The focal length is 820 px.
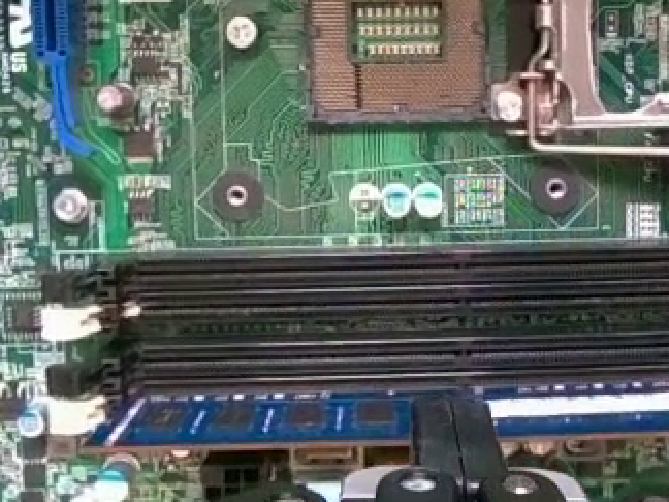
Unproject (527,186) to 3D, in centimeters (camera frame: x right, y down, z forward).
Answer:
(4.6, -1.5, 19.0)

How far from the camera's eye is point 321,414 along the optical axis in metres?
0.186

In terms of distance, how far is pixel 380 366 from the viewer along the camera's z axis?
0.634ft

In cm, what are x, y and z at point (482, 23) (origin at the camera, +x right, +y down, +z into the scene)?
(3.4, -5.2, 18.2)

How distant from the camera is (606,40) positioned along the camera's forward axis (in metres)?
0.183

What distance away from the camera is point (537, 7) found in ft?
0.581

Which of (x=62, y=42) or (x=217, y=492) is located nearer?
(x=62, y=42)

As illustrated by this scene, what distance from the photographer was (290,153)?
192 millimetres

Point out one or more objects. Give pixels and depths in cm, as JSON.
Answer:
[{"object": "processor socket", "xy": [397, 34], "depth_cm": 18.5}, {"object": "ram", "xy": [364, 416], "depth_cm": 18.4}]

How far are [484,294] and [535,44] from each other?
0.195 ft

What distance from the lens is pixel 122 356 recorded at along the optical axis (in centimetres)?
19.3

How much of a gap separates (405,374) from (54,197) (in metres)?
0.092

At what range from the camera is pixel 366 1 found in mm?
184

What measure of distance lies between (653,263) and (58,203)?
140 mm

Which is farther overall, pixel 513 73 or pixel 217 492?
pixel 217 492

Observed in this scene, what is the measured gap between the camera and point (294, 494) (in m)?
0.113

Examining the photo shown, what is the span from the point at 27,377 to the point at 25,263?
2.8cm
